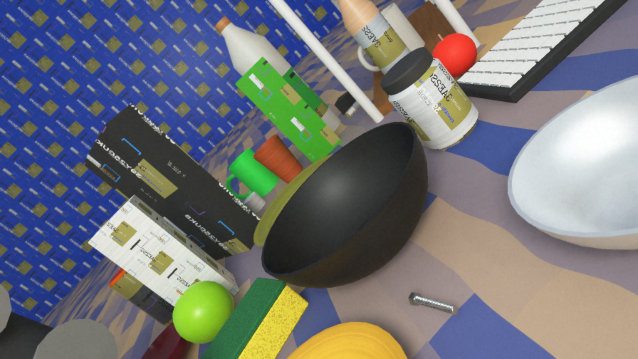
As the crow flies, the block at pixel column 344, row 102 to the box at pixel column 288, row 110 is 18.5 cm.
As the crow flies, point column 414, row 101 to the cylinder at pixel column 254, row 202 is 47.4 cm.
As the crow flies, point column 305, row 335 to point column 352, row 214 is 14.8 cm.
As the crow flies, point column 191, row 281 to point column 532, row 341 is 45.3 cm.
As the crow flies, point column 573, row 33 to point column 394, row 347 is 35.8 cm.
Of point column 414, row 101 and the block at pixel column 344, row 102, the more remote from the camera is the block at pixel column 344, row 102.
Measured from the camera, the farther of point column 394, row 347 and the cylinder at pixel column 254, row 202 is the cylinder at pixel column 254, row 202.
Checking the box at pixel column 288, row 110 against point column 573, row 33, the one with less depth is point column 573, row 33.
